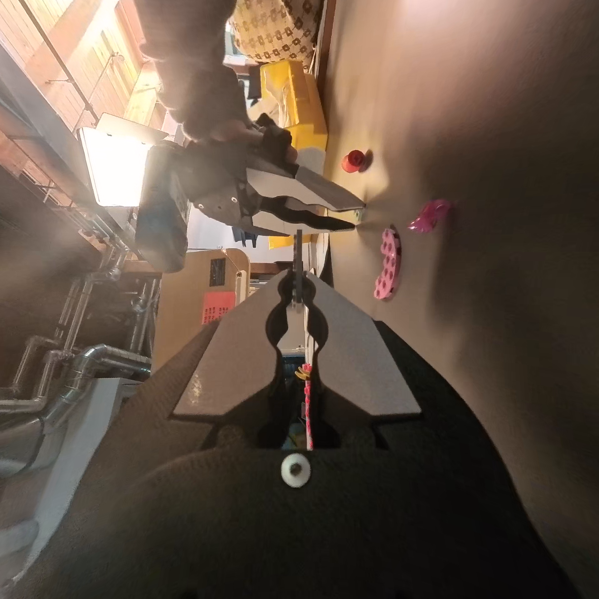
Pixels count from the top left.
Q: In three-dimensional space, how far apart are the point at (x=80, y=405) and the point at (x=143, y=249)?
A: About 10.9 ft, straight-line.
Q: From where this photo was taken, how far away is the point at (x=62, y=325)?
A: The point at (x=62, y=325) sits about 8.6 ft away.
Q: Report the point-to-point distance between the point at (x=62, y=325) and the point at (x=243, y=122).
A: Just about 11.3 ft.
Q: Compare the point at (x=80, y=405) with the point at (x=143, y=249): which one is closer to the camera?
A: The nearer one is the point at (x=143, y=249).
